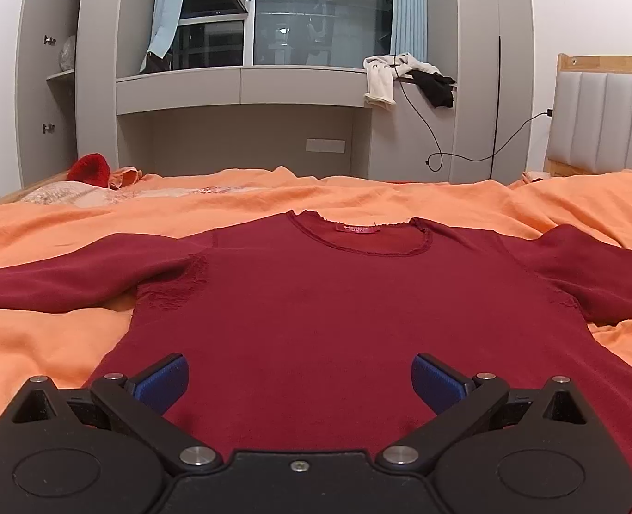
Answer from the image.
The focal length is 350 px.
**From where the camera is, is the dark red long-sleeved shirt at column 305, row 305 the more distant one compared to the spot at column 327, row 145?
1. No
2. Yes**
1. No

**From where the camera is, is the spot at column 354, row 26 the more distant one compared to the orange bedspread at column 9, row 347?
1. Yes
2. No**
1. Yes

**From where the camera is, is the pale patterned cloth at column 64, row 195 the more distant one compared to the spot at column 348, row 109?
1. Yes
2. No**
2. No

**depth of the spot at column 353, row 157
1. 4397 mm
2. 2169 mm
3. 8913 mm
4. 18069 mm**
2. 2169 mm

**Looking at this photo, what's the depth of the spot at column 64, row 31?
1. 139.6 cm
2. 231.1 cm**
1. 139.6 cm

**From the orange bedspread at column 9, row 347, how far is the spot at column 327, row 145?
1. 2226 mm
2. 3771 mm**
1. 2226 mm

